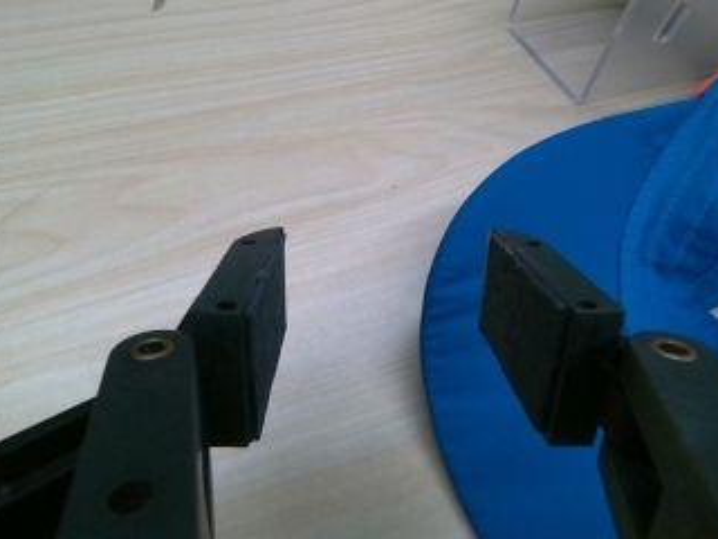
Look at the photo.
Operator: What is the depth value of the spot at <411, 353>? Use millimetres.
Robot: That's 152 millimetres.
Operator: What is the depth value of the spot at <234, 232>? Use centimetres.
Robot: The camera is 17.3 centimetres from the spot at <234, 232>.
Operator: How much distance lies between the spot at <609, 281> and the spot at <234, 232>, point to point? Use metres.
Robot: The distance is about 0.127 metres.
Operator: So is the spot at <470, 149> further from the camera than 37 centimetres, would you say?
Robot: No
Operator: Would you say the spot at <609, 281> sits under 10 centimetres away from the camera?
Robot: No
